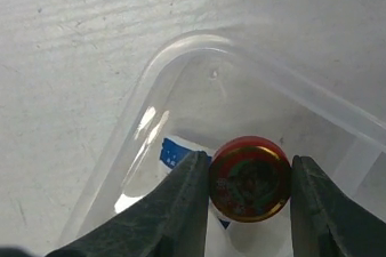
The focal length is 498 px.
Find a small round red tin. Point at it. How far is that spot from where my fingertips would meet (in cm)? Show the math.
Where the fingertips would meet: at (248, 166), depth ≈ 14.9 cm
Small round red tin: at (249, 181), depth ≈ 14.4 cm
Ahead = object depth − fingertip depth = 14.4 − 14.9 = -0.5 cm
Right of the fingertips ≈ 0.0 cm
Down from the fingertips ≈ 0.4 cm
Straight-line distance = √(ahead² + right² + down²) = √((-0.5)² + 0.0² + 0.4²) = 0.6 cm
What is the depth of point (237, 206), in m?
0.14
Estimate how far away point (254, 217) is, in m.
0.15
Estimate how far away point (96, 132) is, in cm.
17.9
